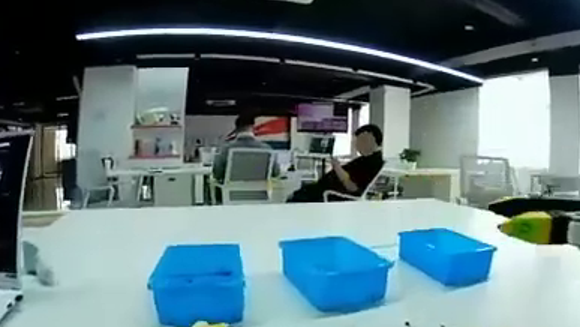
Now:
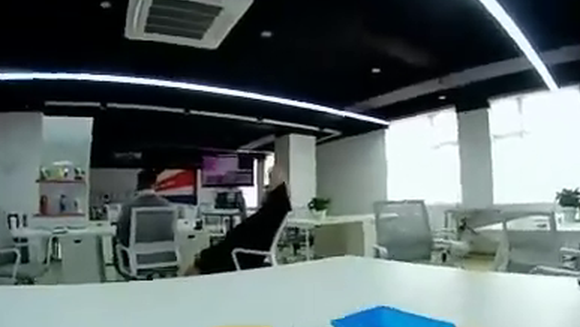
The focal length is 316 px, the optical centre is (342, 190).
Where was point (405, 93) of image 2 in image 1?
[498, 53]
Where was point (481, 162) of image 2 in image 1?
[570, 130]
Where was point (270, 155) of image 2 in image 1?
[365, 105]
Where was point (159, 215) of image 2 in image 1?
[255, 156]
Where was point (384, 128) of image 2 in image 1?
[478, 85]
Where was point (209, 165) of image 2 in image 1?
[304, 112]
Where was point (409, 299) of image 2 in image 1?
[472, 234]
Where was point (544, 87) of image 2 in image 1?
out of view
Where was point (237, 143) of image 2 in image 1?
[332, 92]
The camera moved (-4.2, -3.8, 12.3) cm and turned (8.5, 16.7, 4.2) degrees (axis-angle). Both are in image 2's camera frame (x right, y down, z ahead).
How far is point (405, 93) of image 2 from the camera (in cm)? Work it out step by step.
Same point in image 1: (498, 53)
Lens distortion: too large to triangulate
Depth ≈ 440.4 cm
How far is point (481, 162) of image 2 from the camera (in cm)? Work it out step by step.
Same point in image 1: (570, 130)
Lens distortion: too large to triangulate
Depth ≈ 450.8 cm
